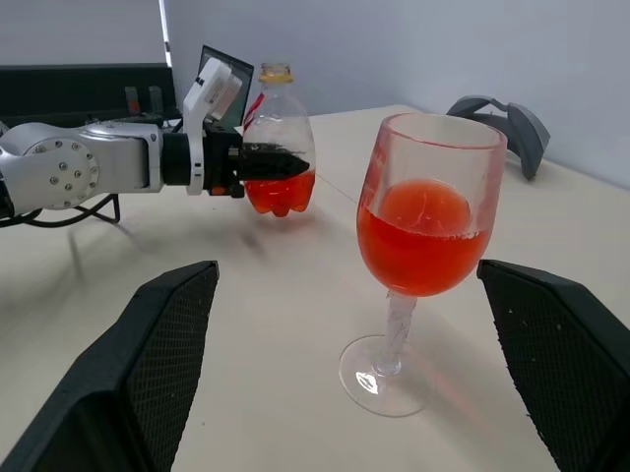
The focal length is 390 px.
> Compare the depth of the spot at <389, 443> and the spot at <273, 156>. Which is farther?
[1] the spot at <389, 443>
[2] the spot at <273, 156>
2
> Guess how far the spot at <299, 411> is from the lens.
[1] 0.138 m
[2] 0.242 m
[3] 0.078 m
2
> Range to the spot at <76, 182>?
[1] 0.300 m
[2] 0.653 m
1
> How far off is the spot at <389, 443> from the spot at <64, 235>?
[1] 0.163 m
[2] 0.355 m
2
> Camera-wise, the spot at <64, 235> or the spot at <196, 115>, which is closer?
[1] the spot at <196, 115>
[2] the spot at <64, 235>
1
